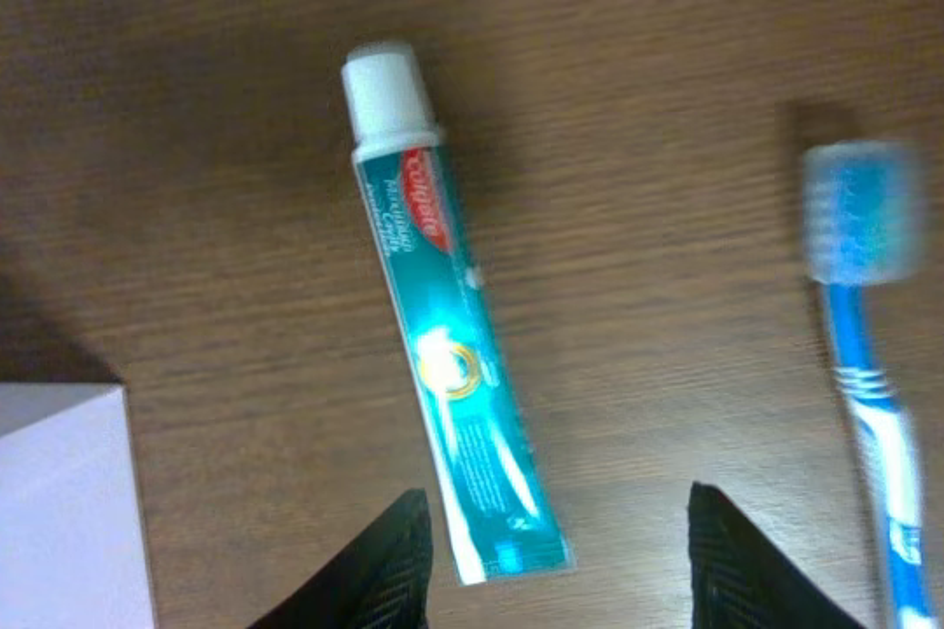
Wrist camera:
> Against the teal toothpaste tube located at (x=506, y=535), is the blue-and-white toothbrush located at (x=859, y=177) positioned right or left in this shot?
right
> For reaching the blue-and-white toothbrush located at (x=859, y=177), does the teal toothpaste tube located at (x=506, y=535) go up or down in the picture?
up
